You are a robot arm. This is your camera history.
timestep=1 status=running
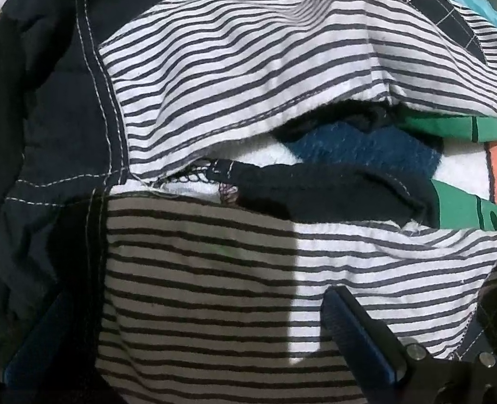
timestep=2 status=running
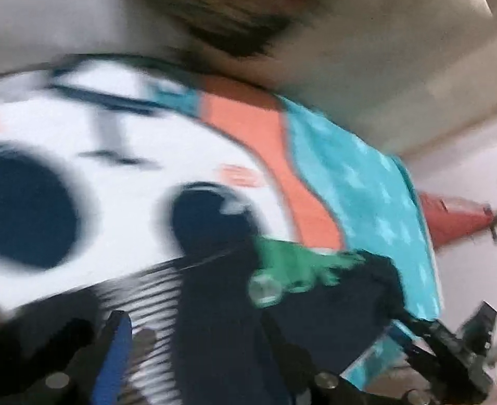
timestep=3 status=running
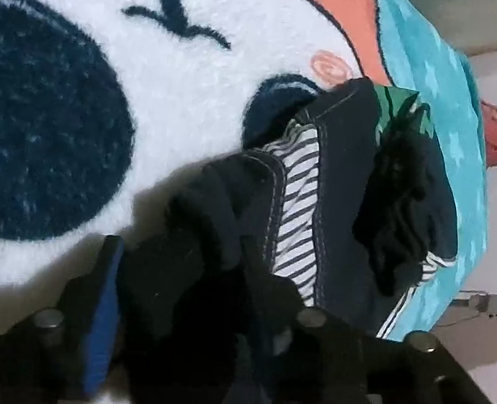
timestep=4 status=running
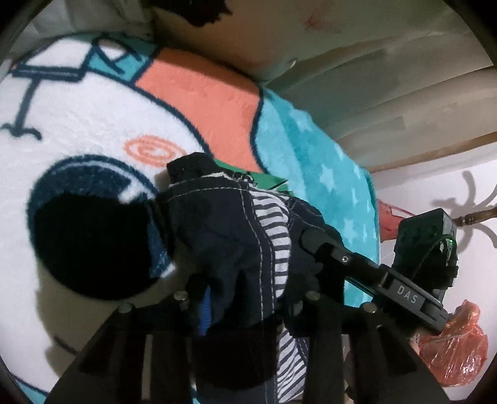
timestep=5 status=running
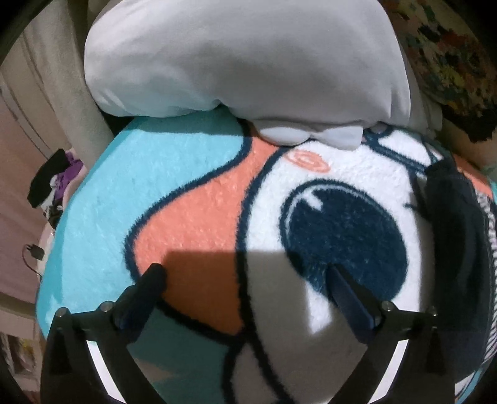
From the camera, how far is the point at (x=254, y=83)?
It's 4.6 inches away.
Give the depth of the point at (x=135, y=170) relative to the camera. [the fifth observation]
The camera is 6.2 inches from the point at (x=135, y=170).
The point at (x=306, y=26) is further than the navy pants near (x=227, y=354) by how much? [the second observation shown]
Roughly 1.5 inches farther from the camera.
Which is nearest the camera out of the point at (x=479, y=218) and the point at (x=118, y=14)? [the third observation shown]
The point at (x=118, y=14), I think.
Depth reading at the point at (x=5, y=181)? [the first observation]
Estimated at 3.7 inches.
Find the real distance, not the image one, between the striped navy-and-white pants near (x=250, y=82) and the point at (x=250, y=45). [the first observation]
approx 0.8 inches
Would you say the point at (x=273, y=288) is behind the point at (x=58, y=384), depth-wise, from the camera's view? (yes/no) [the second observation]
yes
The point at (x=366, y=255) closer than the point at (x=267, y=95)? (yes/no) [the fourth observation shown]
no
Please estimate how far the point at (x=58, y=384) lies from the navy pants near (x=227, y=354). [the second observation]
Estimated: 7.2 inches.
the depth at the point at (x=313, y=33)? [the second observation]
I'd say 10.8 inches.
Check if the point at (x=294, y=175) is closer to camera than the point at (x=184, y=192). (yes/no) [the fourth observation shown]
no
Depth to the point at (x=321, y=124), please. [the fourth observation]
Looks like 13.7 inches.
